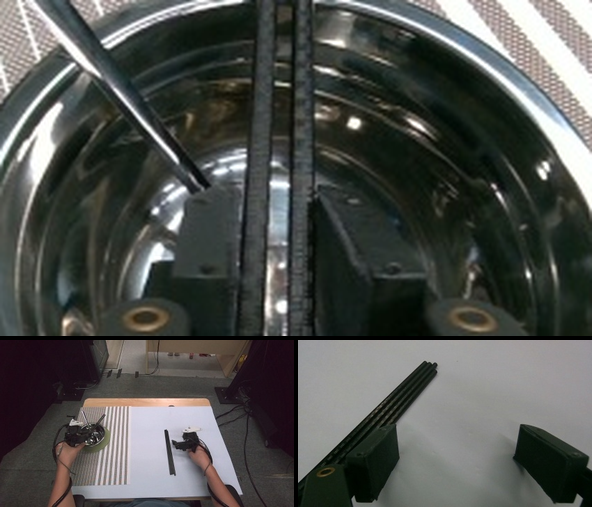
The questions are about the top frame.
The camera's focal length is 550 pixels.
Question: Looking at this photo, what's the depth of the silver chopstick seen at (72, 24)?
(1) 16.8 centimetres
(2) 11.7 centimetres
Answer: (2) 11.7 centimetres

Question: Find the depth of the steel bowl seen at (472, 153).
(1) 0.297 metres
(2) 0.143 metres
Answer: (2) 0.143 metres

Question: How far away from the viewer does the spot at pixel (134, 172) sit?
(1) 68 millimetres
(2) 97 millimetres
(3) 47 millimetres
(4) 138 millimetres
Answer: (4) 138 millimetres

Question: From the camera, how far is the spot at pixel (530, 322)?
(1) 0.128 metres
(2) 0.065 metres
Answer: (1) 0.128 metres

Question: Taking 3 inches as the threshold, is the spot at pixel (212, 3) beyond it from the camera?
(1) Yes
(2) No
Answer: (1) Yes

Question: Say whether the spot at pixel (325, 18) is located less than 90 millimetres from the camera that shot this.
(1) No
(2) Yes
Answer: (1) No

